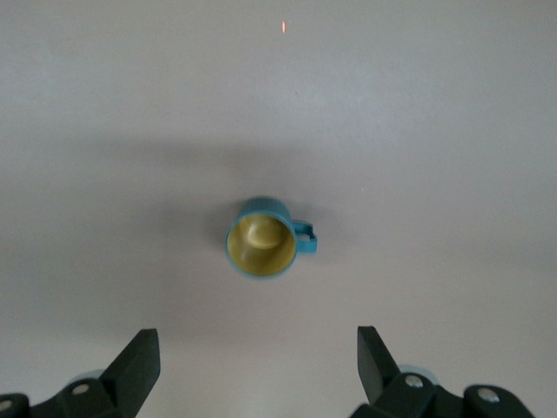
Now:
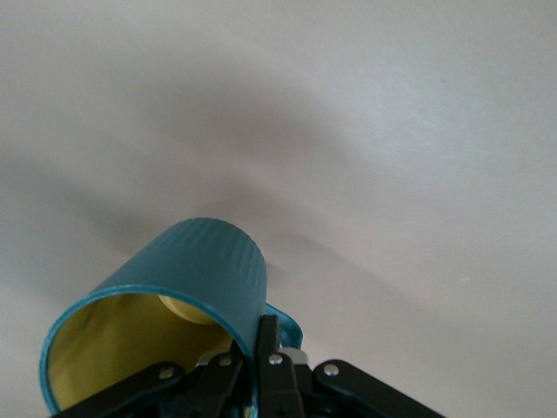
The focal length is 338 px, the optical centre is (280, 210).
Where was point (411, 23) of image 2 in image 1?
[266, 74]
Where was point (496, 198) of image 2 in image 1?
[352, 140]
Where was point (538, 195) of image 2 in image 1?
[372, 130]
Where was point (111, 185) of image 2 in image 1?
[149, 218]
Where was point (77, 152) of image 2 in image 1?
[124, 208]
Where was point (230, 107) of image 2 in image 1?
[195, 151]
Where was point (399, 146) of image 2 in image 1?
[289, 135]
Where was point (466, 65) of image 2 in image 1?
[302, 83]
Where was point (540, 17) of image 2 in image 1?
[325, 48]
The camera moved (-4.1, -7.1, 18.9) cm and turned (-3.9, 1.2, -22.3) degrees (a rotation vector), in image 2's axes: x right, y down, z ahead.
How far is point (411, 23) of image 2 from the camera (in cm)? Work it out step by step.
In image 1: (266, 74)
Lens distortion: small
With the camera's turn undone = (266, 74) rotated by (3.9, -1.2, 22.3) degrees = (317, 51)
Parallax in x = 317 - 411 = -94 px
Pixels from centre = 317 - 280 = 37 px
Depth = (focal length * move right - pixels from centre * move ahead) / parallax = (338 * (-4.1) - 37 * 18.9) / (-94) = (-1385.8 - 699.3) / (-94) = -2085.1 / (-94) = 22.2 cm
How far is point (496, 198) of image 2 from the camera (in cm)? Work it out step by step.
In image 1: (352, 140)
Lens distortion: small
With the camera's turn undone = (352, 140) rotated by (3.9, -1.2, 22.3) degrees = (371, 148)
Parallax in x = 371 - 496 = -125 px
Pixels from centre = 371 - 280 = 91 px
Depth = (focal length * move right - pixels from centre * move ahead) / parallax = (338 * (-4.1) - 91 * 18.9) / (-125) = (-1385.8 - 1719.9) / (-125) = -3105.7 / (-125) = 24.8 cm
